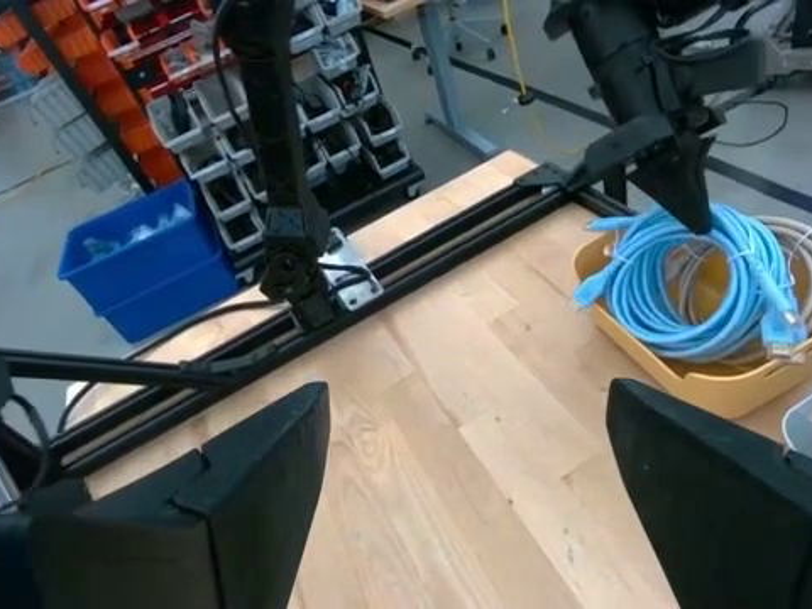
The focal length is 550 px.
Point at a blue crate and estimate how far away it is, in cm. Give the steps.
Location: (115, 278)
Opposite edges: (67, 280), (198, 217)
Span in the image = sqrt((198 - 67)**2 + (280 - 217)**2) = 145 px
Real span ~ 53.7 cm
Distance from the camera = focal length * real span / span in the image = 550 * 53.7 / 145 = 203.7 cm
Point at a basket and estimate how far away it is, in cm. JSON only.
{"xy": [721, 388], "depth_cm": 41.1}
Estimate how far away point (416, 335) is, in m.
0.632
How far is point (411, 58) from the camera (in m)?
3.703
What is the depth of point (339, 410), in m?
0.587
